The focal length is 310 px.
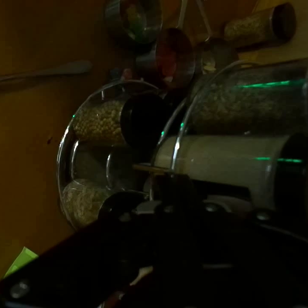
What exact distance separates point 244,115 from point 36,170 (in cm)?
19.6

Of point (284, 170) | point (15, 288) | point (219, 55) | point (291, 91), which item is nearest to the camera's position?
point (15, 288)

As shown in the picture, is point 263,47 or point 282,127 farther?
point 263,47

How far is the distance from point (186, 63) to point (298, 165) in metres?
0.289

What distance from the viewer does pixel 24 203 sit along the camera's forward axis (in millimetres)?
288

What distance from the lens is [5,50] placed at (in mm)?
266

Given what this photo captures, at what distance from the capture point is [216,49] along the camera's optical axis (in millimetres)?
433

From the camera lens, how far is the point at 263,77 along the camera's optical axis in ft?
0.684

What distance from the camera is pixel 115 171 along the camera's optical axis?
321mm

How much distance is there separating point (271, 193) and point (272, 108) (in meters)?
0.065

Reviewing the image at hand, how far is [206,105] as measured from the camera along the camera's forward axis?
8.79 inches

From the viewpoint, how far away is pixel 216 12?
478 millimetres

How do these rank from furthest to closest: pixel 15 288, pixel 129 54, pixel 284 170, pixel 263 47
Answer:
pixel 263 47
pixel 129 54
pixel 284 170
pixel 15 288

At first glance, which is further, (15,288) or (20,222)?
(20,222)

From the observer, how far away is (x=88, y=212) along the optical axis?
0.278m

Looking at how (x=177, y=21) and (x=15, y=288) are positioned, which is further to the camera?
(x=177, y=21)

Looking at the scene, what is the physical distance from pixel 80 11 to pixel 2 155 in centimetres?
16.6

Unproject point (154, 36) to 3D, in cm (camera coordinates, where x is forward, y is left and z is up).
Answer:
(36.1, 0.0, 13.4)

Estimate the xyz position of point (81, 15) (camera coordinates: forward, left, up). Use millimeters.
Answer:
(319, 75, 143)

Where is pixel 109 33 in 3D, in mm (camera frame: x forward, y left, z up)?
(345, 49, 133)

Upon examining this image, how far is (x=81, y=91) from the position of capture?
32.5cm

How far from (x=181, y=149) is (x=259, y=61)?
350 millimetres

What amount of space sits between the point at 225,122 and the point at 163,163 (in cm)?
5.3
